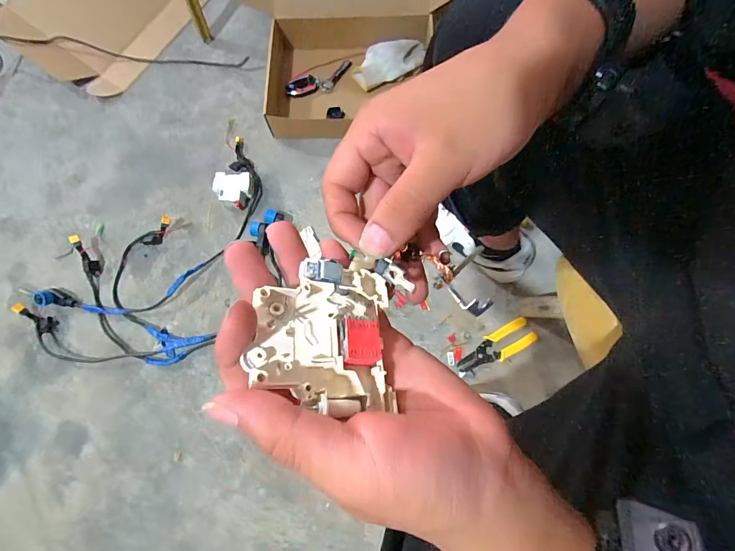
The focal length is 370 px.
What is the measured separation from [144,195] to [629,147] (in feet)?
2.84

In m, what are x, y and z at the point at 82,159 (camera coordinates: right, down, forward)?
(-0.611, -0.249, 0.790)

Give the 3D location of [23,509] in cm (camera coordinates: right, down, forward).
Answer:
(-60.4, 41.1, 64.7)

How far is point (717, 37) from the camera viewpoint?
261 millimetres

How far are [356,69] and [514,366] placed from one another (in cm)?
76.5

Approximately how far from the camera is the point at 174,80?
2.912ft

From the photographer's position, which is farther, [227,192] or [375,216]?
[227,192]

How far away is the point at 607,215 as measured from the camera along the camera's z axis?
0.38m

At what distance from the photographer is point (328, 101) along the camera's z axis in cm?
88.2

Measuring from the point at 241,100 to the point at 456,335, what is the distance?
72.6 cm

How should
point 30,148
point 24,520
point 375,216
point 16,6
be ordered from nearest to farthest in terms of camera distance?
1. point 375,216
2. point 24,520
3. point 30,148
4. point 16,6

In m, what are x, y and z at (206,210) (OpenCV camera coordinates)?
(-0.349, -0.141, 0.803)

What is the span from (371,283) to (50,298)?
2.822 ft

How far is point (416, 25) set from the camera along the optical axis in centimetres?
88.5

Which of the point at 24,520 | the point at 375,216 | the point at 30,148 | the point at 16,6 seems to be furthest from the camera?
the point at 16,6

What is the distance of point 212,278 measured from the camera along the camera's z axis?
75.0cm

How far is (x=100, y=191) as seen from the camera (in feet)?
2.60

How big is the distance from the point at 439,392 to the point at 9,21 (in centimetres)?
131.4

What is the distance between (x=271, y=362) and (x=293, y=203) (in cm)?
69.0

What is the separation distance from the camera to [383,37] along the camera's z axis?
0.93 metres

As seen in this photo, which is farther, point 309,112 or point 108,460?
point 309,112

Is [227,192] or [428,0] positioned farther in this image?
[428,0]

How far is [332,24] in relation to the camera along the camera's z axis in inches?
34.93
